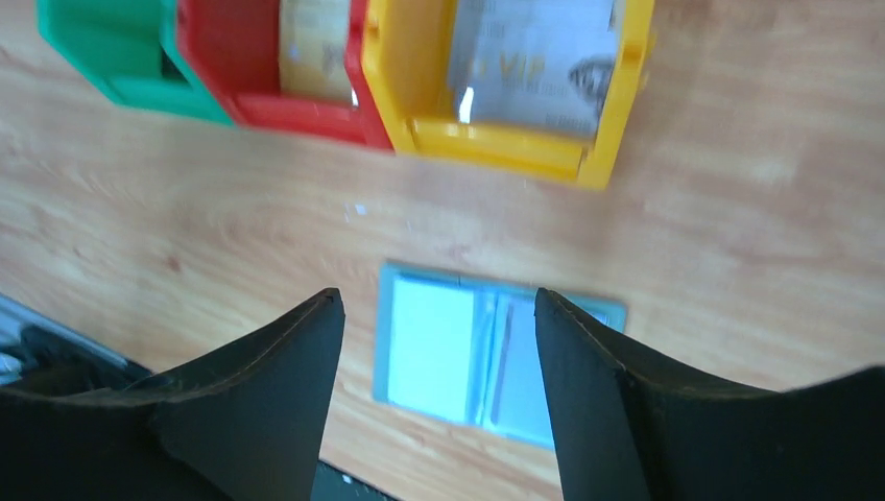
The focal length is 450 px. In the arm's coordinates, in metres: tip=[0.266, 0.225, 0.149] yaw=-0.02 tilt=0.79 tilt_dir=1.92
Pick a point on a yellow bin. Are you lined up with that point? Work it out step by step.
Yellow bin: at (410, 25)
Spot straight below the gripper: (511, 244)
Gap right in the picture ≈ -0.039 m
Gap up in the picture ≈ 0.117 m
Picture right, in the arm's axes = (cos(yaw), sin(yaw)) = (cos(-0.02), sin(-0.02)) = (1.000, -0.020)
Picture up, in the arm's axes = (-sin(yaw), cos(yaw)) = (0.020, 1.000)
Move = gap right × picture right + gap up × picture up = -0.039 × (1.000, -0.020) + 0.117 × (0.020, 1.000) = (-0.037, 0.118) m
Goal = tip + move = (0.266, 0.225) + (-0.037, 0.118) = (0.229, 0.343) m
Length of the move = √((-0.037)² + 0.118²) = 0.124 m
Lined up (within 0.02 m)? 0.124 ≥ 0.02, so no
